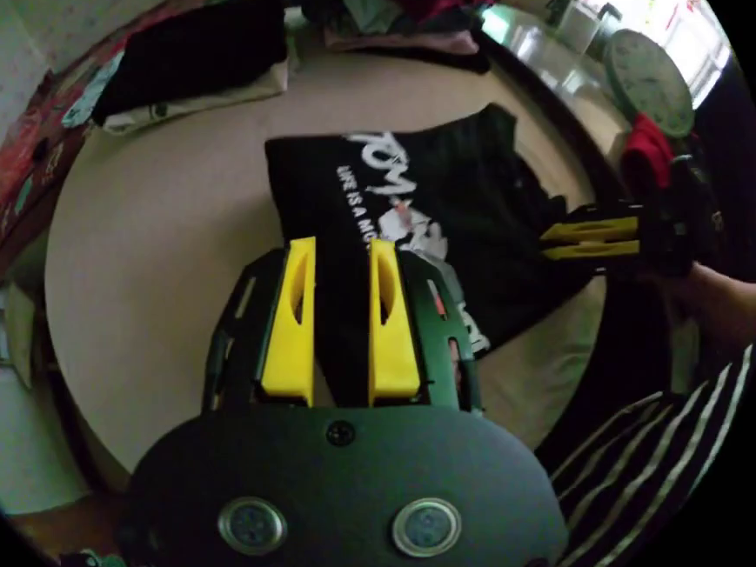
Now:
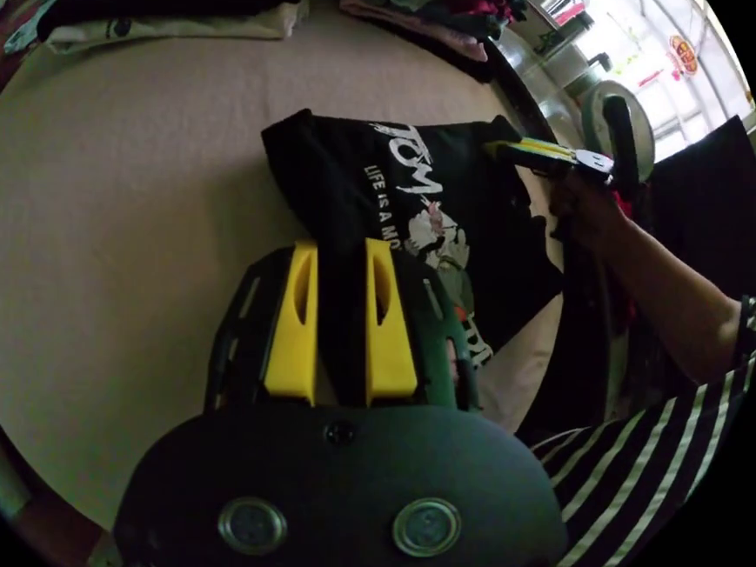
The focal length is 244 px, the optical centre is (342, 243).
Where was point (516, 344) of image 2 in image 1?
[535, 338]
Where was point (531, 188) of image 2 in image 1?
[549, 166]
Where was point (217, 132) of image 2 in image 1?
[238, 176]
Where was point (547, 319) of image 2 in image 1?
[583, 309]
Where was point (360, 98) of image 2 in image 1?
[347, 125]
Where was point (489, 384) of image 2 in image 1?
[504, 384]
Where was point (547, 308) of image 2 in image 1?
[580, 296]
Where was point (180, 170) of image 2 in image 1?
[216, 206]
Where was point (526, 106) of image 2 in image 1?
[533, 84]
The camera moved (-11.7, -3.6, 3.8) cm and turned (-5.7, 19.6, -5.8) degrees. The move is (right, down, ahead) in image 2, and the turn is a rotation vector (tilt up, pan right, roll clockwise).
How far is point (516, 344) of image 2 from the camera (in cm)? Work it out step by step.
Match in image 1: (535, 338)
Lens distortion: too large to triangulate
Depth by eye ≈ 30.0 cm
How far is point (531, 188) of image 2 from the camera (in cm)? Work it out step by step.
Match in image 1: (549, 166)
Lens distortion: too large to triangulate
Depth by eye ≈ 39.8 cm
